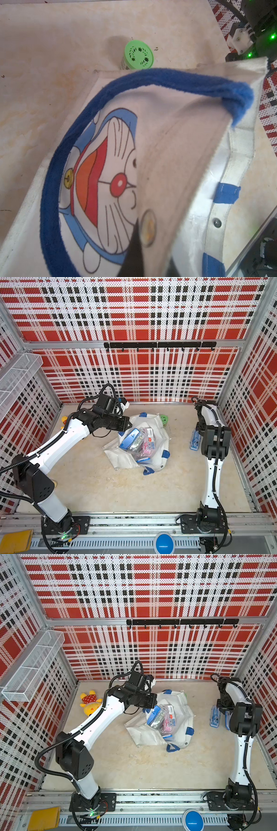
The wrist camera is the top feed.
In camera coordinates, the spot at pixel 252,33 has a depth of 293mm.
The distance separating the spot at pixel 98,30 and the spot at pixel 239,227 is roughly 608mm.
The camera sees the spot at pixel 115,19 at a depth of 396mm.
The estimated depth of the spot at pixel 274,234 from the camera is 447mm.
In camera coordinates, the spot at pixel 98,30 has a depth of 373mm.
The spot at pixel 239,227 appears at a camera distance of 422mm.
